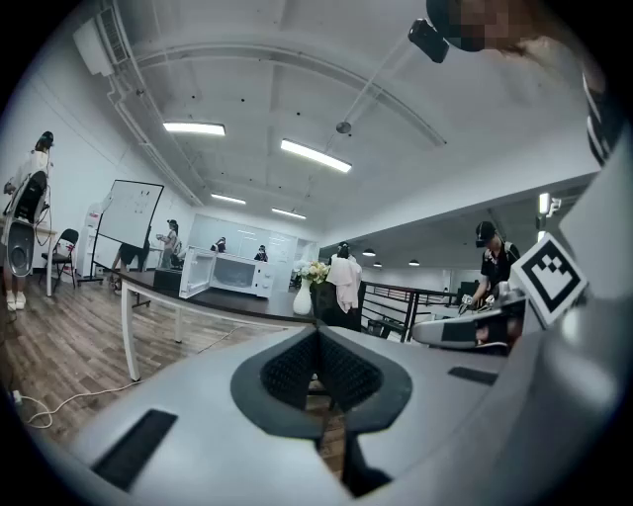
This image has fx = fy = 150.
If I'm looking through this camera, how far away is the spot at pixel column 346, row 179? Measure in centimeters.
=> 392.7 cm.
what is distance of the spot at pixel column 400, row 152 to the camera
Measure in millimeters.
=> Somewhere near 2546 mm.
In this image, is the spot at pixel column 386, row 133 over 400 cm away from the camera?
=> No.
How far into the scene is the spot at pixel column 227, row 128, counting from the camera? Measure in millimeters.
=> I'd estimate 2537 mm.
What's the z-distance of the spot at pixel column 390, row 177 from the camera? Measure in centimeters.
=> Estimated at 302.0 cm.
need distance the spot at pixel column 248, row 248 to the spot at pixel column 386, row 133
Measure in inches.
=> Around 217.0 in, point to point.
